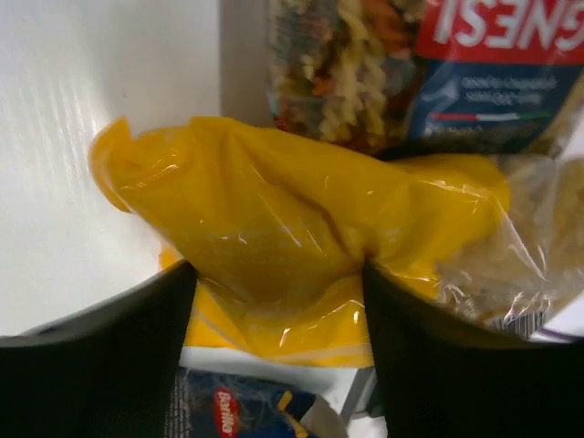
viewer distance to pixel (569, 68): 11.7 cm.
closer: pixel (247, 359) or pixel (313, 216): Pixel (313, 216).
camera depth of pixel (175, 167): 11.8 cm.
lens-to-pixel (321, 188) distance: 11.7 cm.
